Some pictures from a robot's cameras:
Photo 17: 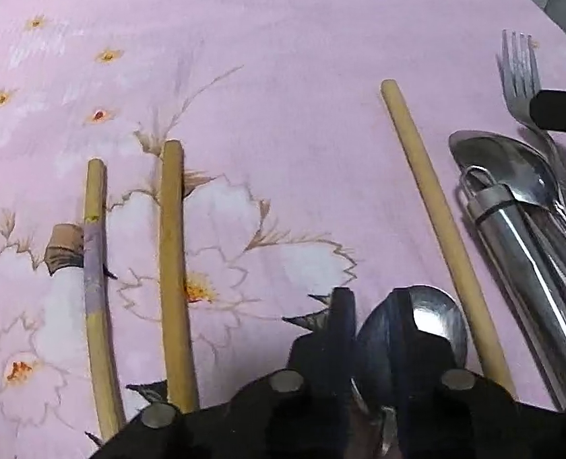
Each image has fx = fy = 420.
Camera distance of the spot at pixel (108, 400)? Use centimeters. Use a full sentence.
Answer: As far as I can tell, the spot at pixel (108, 400) is 10.9 cm from the camera.
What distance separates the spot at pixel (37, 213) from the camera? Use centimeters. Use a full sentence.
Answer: Looking through the camera, the spot at pixel (37, 213) is about 14.4 cm away.
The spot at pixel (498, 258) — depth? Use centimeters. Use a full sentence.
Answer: The spot at pixel (498, 258) lies at roughly 12.6 cm from the camera.
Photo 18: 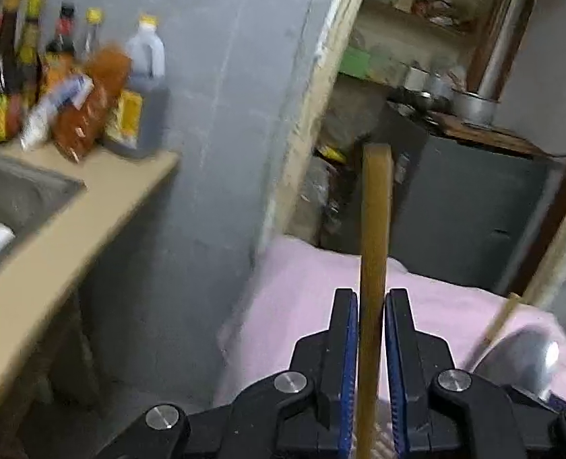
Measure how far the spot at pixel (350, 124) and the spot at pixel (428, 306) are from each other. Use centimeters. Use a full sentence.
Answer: A straight line from the spot at pixel (350, 124) to the spot at pixel (428, 306) would be 165.5 cm long.
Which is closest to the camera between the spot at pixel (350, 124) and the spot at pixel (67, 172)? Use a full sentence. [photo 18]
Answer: Of the two, the spot at pixel (350, 124) and the spot at pixel (67, 172), the one nearest the camera is the spot at pixel (67, 172).
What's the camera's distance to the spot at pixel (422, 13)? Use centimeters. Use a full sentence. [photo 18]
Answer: Measured from the camera, the spot at pixel (422, 13) is 176.6 cm away.
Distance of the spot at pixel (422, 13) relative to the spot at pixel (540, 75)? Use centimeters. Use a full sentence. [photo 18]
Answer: The real-world distance between the spot at pixel (540, 75) and the spot at pixel (422, 13) is approximately 71.4 cm.
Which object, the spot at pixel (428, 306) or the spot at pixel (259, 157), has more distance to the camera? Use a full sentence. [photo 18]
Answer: Of the pair the spot at pixel (428, 306) and the spot at pixel (259, 157), the one farther out is the spot at pixel (259, 157).
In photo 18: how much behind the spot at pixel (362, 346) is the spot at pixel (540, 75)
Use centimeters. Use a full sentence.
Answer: Relative to the spot at pixel (362, 346), the spot at pixel (540, 75) is further back by 123.0 cm.
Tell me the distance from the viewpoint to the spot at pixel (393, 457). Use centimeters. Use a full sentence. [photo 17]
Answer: The distance from the camera to the spot at pixel (393, 457) comes out to 10.1 cm.
